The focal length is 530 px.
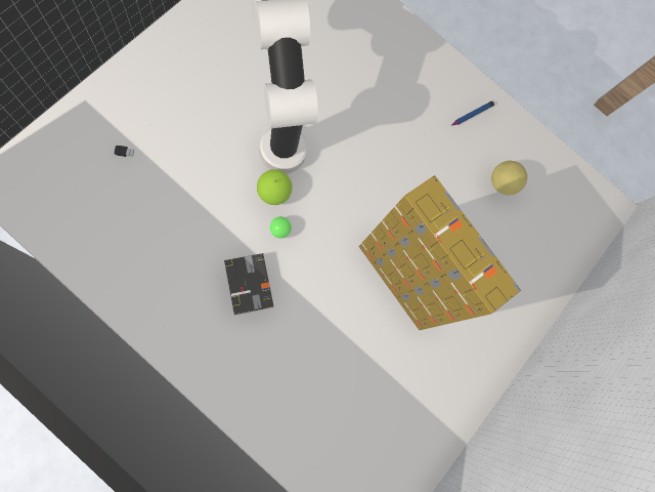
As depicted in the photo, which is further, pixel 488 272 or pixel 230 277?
pixel 230 277

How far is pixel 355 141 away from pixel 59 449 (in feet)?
4.191

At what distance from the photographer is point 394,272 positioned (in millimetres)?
908

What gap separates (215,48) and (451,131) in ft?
1.631

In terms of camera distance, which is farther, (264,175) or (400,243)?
(264,175)

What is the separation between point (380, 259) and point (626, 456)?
1.536 feet

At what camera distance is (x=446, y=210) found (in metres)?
0.708

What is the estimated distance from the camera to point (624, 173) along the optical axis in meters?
2.064

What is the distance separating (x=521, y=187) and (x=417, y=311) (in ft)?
1.060

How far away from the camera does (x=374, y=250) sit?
0.934 meters

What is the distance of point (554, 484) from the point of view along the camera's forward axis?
659mm

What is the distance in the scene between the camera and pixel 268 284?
929 mm

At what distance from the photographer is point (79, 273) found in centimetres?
91.3

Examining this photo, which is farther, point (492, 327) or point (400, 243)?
point (492, 327)

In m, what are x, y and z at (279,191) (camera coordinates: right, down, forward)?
(-0.084, -0.097, 0.939)

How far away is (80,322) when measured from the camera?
3.527 feet

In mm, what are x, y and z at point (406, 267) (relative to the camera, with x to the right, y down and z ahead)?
(126, 33, 845)
